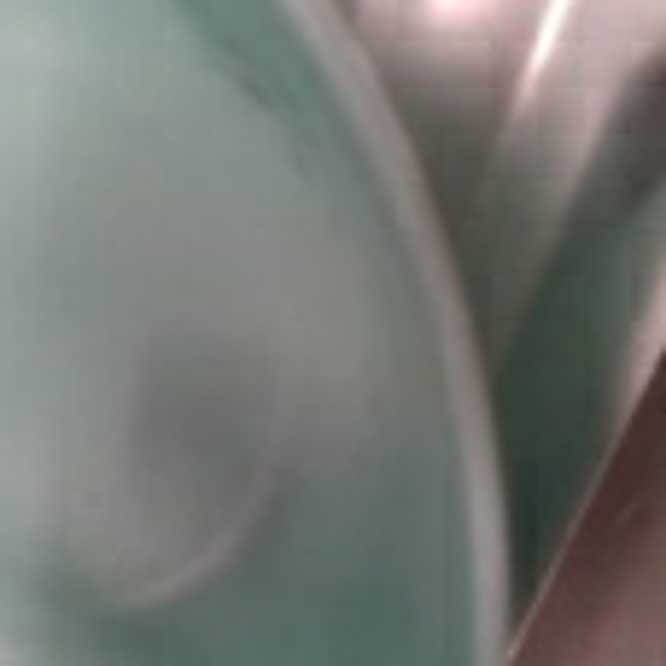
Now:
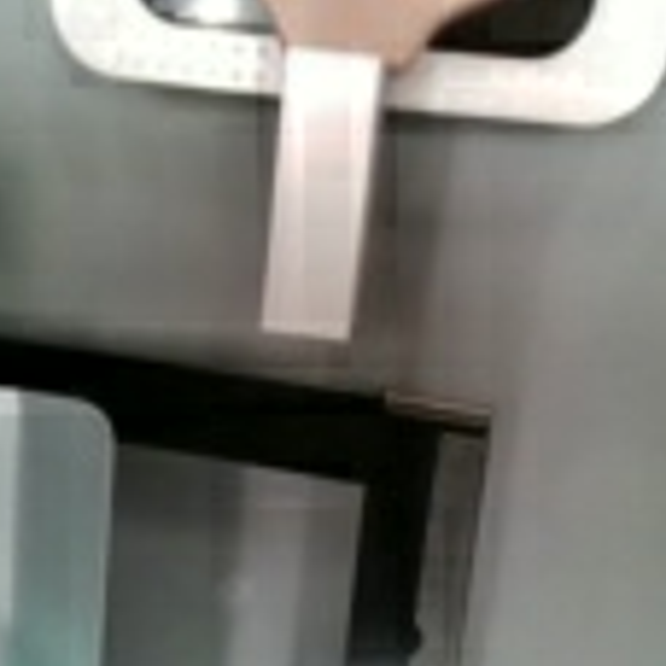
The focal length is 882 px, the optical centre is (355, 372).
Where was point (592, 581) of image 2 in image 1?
out of view
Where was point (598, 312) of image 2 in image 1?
out of view
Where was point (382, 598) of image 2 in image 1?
out of view
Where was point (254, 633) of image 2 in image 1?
out of view
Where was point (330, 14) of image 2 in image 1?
out of view
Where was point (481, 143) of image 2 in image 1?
out of view
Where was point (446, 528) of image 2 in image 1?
out of view
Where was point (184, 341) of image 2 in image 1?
out of view
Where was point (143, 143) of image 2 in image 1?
out of view
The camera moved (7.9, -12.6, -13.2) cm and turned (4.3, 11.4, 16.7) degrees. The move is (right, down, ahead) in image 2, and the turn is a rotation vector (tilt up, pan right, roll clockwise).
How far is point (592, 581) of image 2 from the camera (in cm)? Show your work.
In image 1: out of view, so can't triangulate
Depth by eye ≈ 27.7 cm
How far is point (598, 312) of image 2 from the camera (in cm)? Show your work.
In image 1: out of view, so can't triangulate
Depth by eye ≈ 26.0 cm
